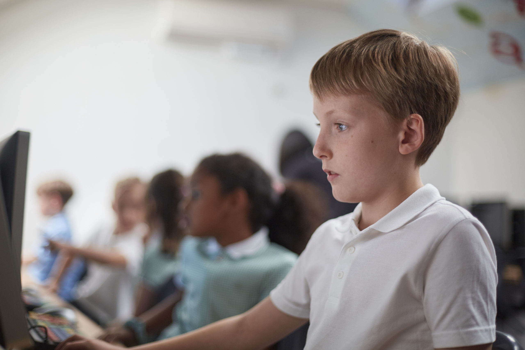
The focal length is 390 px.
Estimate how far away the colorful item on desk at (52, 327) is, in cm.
84.2
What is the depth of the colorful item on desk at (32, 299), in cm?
105.8
